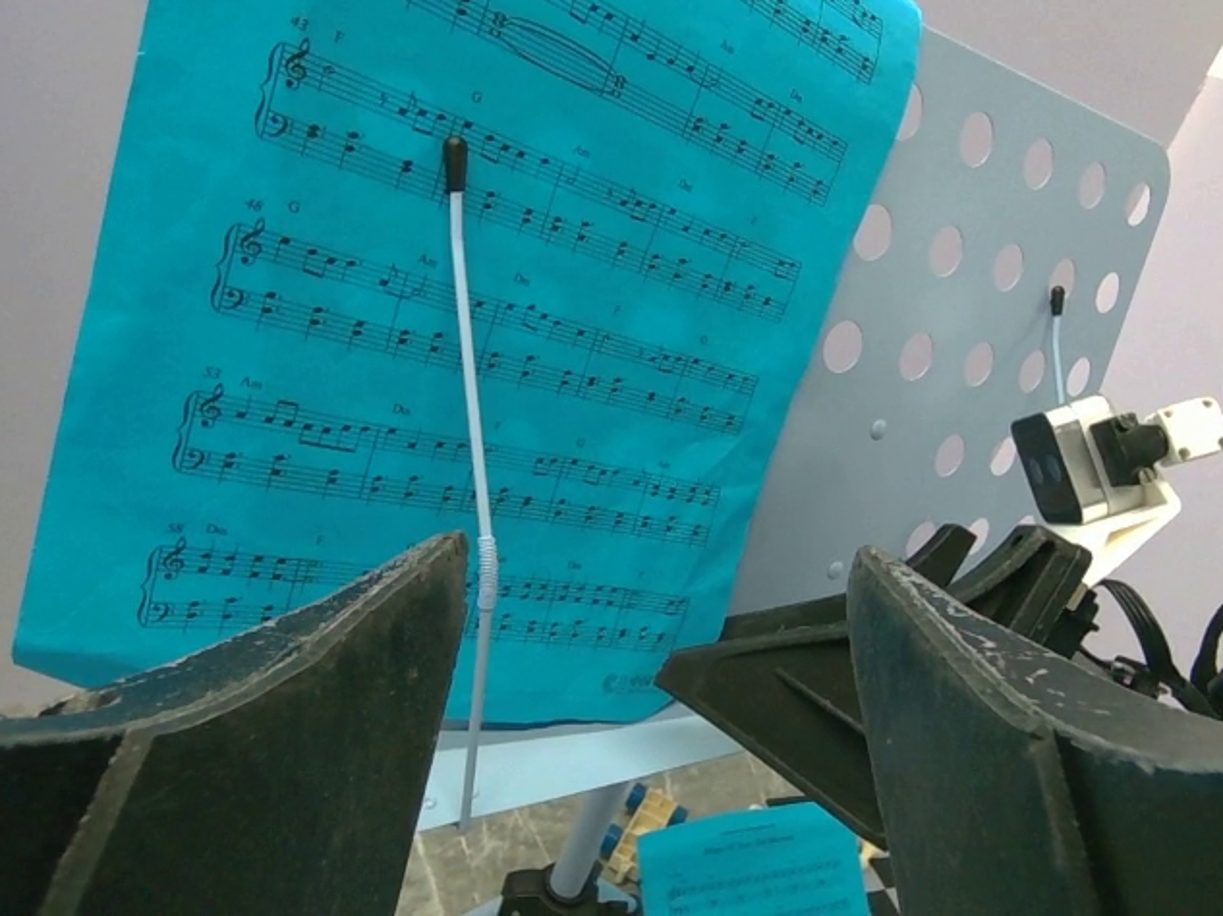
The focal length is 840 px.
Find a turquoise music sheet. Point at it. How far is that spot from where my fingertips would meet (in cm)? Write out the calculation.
Where the fingertips would meet: at (657, 556), depth ≈ 14.9 cm
Turquoise music sheet: at (673, 118), depth ≈ 23.6 cm
Ahead = object depth − fingertip depth = 23.6 − 14.9 = 8.7 cm
Right of the fingertips ≈ 0.1 cm
Down from the fingertips ≈ -11.4 cm
Straight-line distance = √(ahead² + right² + down²) = √(8.7² + 0.1² + (-11.4)²) = 14.3 cm
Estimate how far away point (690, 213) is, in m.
0.250
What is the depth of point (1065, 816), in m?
0.063
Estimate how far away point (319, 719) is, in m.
0.090
